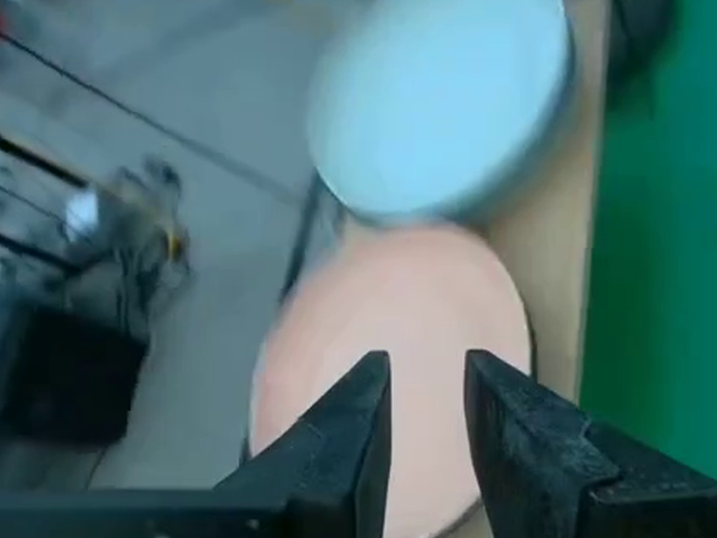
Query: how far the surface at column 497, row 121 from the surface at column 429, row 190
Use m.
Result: Estimated: 0.061 metres.
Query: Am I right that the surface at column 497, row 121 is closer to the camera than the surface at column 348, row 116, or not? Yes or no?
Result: yes
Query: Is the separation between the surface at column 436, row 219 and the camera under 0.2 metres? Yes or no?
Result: no
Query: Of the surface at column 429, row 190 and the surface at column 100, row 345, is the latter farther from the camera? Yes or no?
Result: yes
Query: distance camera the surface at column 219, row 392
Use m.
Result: 2.013 metres from the camera.
